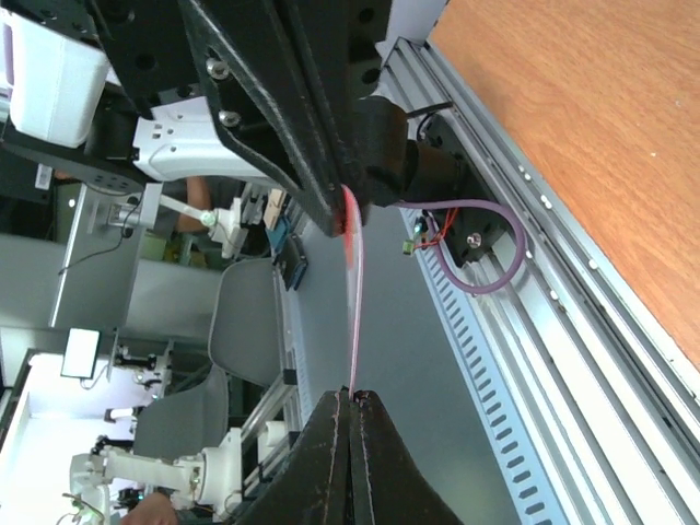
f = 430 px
Query: Which one is closer up, the point at (396,128) or the point at (26,372)?
Result: the point at (396,128)
Query: What depth would a depth sensor at the camera report for the point at (465,217)? Give it in cm.
Result: 43.1 cm
Query: How far away does the point at (625,471) sit from the point where this was shot? Give it in cm.
Result: 26.7 cm
